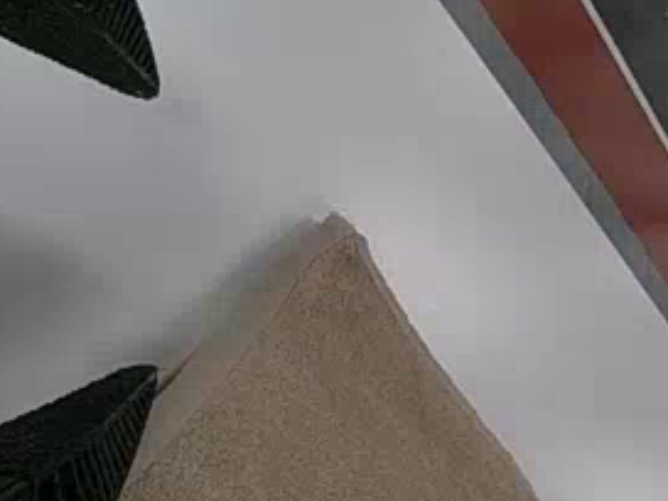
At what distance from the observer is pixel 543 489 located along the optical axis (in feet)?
1.214

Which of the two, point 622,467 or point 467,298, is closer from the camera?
point 467,298

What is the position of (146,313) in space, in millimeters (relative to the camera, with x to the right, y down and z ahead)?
(-77, 26, 226)

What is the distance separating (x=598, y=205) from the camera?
225.9 centimetres

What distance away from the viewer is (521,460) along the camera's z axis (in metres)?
0.360

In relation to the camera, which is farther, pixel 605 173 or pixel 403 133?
pixel 605 173

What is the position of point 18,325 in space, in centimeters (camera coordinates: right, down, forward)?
(-11.3, 2.7, 19.9)

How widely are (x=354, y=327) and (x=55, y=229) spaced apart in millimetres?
150

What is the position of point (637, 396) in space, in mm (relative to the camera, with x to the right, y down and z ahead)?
(281, 136, 478)

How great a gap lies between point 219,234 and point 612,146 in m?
2.675

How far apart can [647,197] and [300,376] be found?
291.8cm

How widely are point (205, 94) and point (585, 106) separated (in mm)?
2508

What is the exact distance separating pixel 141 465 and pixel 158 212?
10.2 cm

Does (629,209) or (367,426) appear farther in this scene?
(629,209)

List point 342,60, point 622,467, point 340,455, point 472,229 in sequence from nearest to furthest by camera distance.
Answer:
point 340,455 < point 342,60 < point 472,229 < point 622,467

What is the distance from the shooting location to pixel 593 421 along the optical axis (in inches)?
16.67

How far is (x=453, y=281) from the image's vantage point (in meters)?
0.346

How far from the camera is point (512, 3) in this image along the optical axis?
6.876 feet

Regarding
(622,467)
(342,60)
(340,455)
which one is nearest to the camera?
(340,455)

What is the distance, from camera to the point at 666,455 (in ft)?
1.620

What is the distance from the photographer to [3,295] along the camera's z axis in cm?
19.8

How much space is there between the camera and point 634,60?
288.0 centimetres

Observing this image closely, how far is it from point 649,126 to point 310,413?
3.212m
